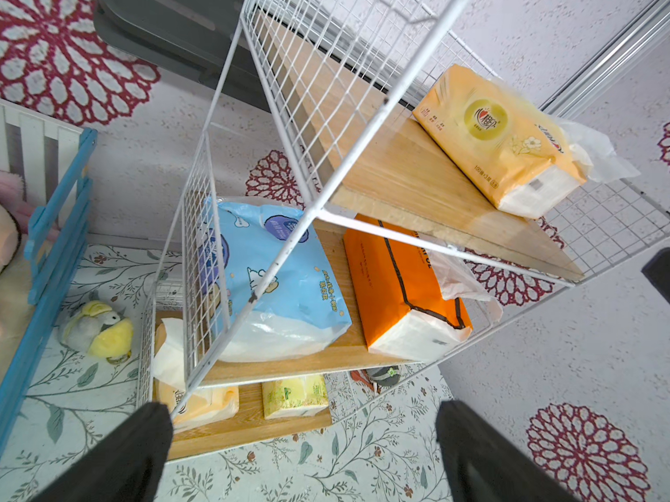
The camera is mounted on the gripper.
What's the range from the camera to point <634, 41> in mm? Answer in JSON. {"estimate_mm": 586}
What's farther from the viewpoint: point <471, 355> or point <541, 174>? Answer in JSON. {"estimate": "point <471, 355>"}
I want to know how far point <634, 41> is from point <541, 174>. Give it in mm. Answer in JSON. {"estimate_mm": 617}
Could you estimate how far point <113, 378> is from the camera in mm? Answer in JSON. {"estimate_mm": 370}
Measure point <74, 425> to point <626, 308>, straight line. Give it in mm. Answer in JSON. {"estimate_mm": 882}
